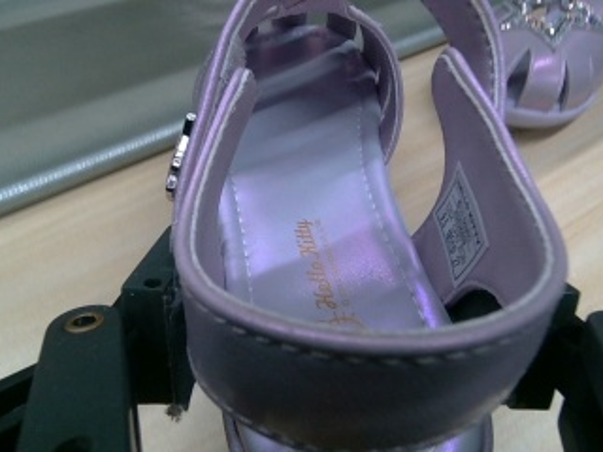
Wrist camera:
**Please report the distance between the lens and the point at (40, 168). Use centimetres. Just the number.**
19.0

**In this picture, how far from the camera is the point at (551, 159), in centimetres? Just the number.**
19.6

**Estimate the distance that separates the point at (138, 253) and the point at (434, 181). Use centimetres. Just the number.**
13.2

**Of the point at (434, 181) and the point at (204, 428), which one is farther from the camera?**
point at (434, 181)

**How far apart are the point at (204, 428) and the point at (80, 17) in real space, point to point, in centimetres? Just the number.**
31.0

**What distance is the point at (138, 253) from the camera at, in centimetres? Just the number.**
16.5

